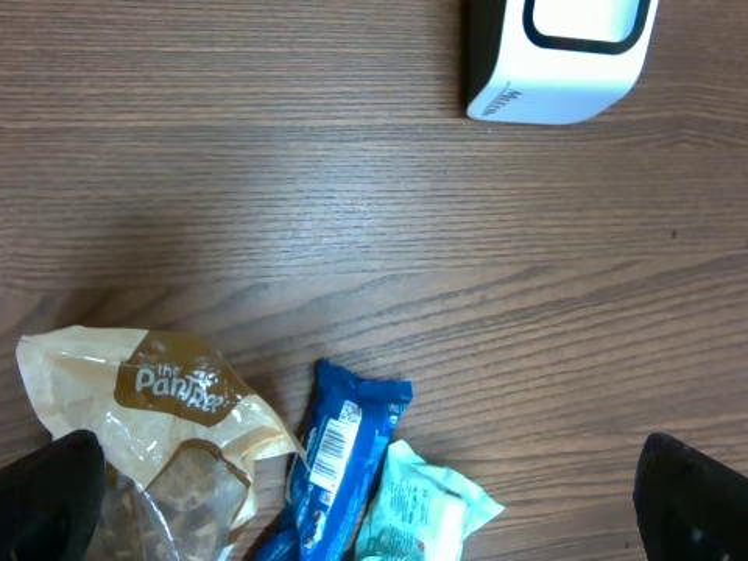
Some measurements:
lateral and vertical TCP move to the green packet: 4 cm right; 17 cm down
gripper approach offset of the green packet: 13 cm
